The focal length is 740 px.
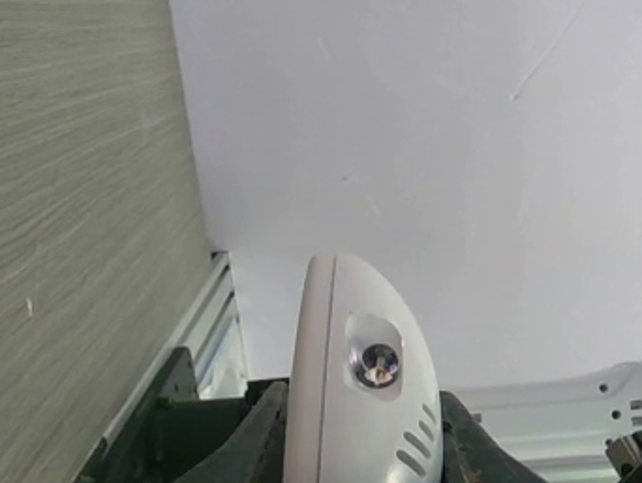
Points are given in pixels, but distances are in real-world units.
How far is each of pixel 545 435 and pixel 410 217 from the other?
339mm

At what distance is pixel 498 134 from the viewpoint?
0.714 meters

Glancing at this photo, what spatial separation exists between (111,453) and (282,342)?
1.243ft

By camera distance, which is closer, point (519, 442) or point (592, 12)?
point (519, 442)

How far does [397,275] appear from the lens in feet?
2.504

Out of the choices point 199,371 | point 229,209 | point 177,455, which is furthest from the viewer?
point 229,209

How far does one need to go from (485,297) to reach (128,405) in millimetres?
420

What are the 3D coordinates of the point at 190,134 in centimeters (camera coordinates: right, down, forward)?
(-12.3, -10.0, 72.5)

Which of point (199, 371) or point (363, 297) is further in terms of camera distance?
point (199, 371)

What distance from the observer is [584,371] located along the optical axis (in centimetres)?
78.2

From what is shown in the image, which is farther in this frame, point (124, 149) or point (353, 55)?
point (353, 55)

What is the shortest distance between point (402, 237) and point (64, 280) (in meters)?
0.414

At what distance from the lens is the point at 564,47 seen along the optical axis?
686 millimetres

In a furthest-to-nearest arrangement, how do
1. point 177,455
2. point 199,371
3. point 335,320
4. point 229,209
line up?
1. point 229,209
2. point 199,371
3. point 177,455
4. point 335,320

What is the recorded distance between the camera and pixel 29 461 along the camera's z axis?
0.341m

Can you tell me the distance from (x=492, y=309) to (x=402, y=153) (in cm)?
19.2

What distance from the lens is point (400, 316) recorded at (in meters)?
0.104

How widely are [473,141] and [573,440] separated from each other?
0.355 metres

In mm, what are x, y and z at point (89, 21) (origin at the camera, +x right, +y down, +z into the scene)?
(-140, -133, 474)

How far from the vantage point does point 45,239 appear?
386mm

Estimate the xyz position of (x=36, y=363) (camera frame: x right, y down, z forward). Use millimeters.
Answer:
(-136, 59, 360)

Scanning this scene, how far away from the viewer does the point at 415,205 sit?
74.0 cm

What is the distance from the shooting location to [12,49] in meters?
0.373
